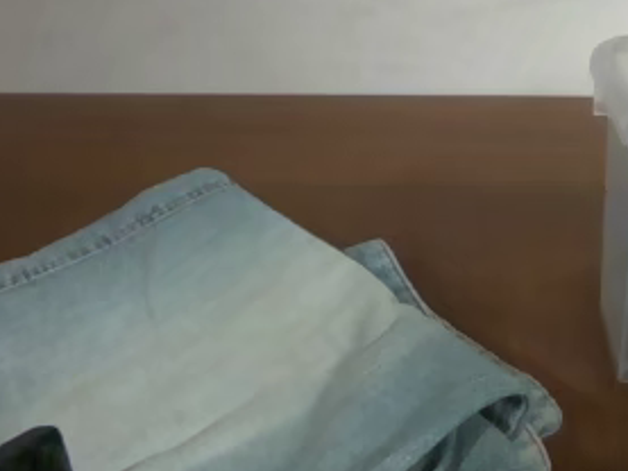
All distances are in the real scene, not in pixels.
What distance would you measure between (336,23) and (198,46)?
0.378ft

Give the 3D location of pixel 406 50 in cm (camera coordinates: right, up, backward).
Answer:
(7.6, 15.0, -58.7)

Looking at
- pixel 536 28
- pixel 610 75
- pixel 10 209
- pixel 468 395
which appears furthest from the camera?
pixel 536 28

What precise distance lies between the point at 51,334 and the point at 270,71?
0.34 m

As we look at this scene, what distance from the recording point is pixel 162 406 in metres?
0.31

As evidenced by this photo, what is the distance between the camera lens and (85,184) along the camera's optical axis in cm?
51.9

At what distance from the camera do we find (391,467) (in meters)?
0.24

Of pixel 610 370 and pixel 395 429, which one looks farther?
pixel 610 370

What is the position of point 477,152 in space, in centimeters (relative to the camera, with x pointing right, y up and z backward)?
(11.7, 5.9, -51.2)

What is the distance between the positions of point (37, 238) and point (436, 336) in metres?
0.28

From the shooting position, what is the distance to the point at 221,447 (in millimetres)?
279

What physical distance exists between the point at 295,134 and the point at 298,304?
24.7 cm

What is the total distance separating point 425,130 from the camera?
0.55 m

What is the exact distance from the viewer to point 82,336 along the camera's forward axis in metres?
0.34

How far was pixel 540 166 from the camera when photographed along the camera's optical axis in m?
0.49

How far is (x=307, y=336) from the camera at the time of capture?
0.32 meters

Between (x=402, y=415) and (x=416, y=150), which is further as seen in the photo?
(x=416, y=150)

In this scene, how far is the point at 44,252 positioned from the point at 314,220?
0.15 metres

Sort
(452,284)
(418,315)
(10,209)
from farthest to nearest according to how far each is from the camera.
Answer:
(10,209) > (452,284) > (418,315)

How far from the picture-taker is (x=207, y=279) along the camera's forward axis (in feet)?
1.15

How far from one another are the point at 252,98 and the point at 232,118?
37 millimetres

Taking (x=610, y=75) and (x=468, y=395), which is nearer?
(x=468, y=395)

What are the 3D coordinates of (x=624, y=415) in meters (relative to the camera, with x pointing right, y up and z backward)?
(0.135, -0.079, -0.307)
